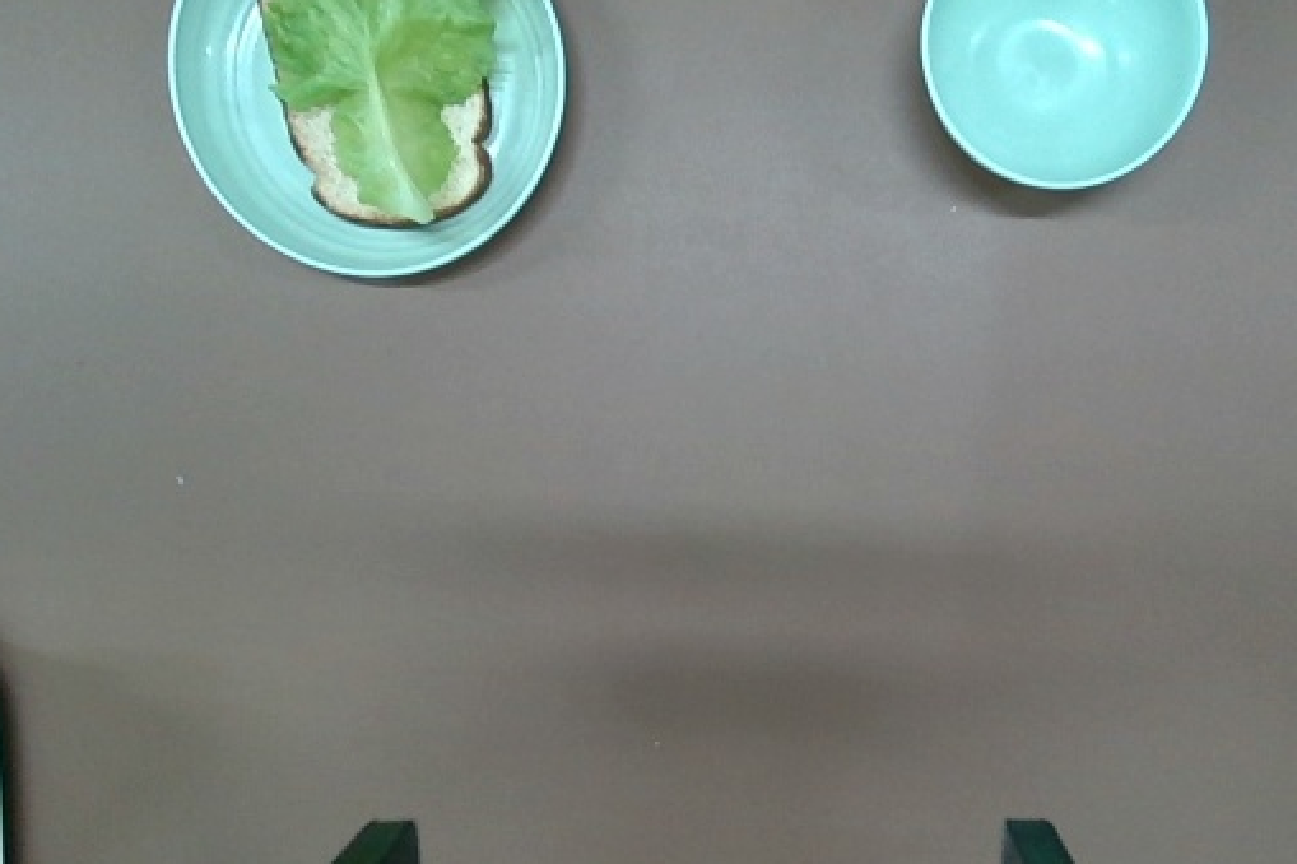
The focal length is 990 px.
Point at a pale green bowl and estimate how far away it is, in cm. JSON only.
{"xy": [1063, 31], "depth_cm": 49.7}
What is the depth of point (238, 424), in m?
0.537
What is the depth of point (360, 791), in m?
0.563
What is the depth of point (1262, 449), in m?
0.535
